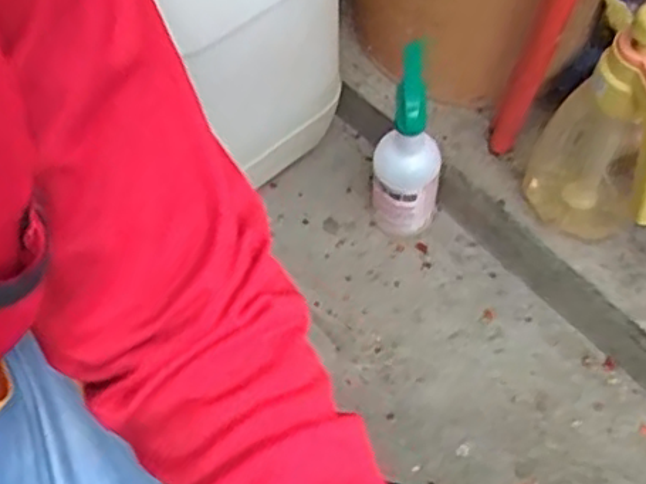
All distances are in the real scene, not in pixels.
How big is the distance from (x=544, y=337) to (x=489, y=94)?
0.28m

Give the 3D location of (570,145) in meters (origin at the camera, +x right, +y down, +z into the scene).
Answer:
(0.248, -0.097, 0.787)

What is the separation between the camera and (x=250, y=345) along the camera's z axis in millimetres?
340

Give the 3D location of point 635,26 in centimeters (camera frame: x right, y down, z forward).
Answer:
(26.3, -18.2, 65.5)

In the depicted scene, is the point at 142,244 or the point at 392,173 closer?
the point at 142,244

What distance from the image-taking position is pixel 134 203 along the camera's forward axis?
0.29m

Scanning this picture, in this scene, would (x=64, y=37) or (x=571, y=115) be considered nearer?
(x=64, y=37)

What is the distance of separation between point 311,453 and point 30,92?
0.575ft

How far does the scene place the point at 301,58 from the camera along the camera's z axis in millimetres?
807

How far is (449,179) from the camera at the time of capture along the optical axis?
891 mm

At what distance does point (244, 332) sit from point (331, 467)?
0.07 metres

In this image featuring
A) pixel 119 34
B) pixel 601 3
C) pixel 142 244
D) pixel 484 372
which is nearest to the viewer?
pixel 119 34

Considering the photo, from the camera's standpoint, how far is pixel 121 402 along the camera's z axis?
34.7 centimetres

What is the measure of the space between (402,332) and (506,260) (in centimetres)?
14.4

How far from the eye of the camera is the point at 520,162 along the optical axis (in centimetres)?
87.5

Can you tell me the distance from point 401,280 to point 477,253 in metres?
0.09

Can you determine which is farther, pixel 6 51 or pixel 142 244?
pixel 142 244

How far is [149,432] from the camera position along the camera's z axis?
0.35 meters

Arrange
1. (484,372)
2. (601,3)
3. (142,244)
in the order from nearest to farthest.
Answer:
(142,244), (601,3), (484,372)

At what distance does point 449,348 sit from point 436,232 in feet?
0.48

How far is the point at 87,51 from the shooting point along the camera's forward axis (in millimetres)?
238

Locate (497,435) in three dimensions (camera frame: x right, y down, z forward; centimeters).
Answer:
(18.3, 20.2, 82.6)

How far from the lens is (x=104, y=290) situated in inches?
11.81
